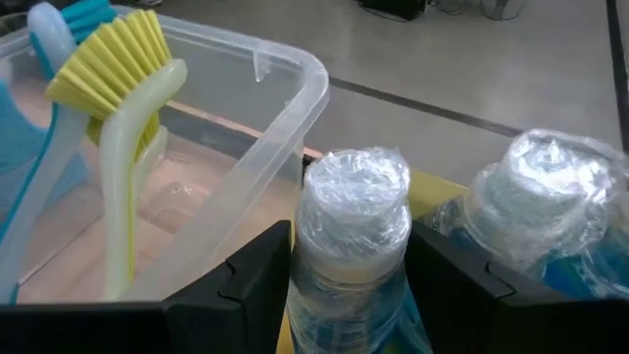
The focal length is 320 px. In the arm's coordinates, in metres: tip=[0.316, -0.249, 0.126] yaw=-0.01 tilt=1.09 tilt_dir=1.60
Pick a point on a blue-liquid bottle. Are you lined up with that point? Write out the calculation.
Blue-liquid bottle: at (354, 197)
Going straight down, the gripper lands at: (351, 231)
Offset right in the image ≈ 0.001 m
Offset up in the image ≈ -0.006 m (measured in the arm's xy plane; from this camera angle, the point appears above the landing spot)
Image right, in the arm's axes = (cos(yaw), sin(yaw)) = (cos(-0.01), sin(-0.01)) = (1.000, -0.010)
Image up, in the arm's axes = (-sin(yaw), cos(yaw)) = (0.010, 1.000)
Move = offset right · image right + offset up · image up = 0.001 · (1.000, -0.010) + (-0.006) · (0.010, 1.000) = (0.001, -0.006) m
Target = tip + move = (0.316, -0.249) + (0.001, -0.006) = (0.317, -0.255) m
Length of the move = √(0.001² + (-0.006)²) = 0.006 m
Lined up (within 0.02 m)? 0.006 < 0.02, so yes
